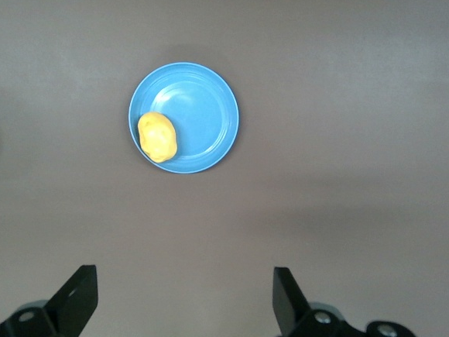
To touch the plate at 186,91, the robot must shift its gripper 3 cm to the left, 15 cm up and 41 cm forward.
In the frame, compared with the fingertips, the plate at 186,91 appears higher.
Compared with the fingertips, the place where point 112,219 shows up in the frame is higher.
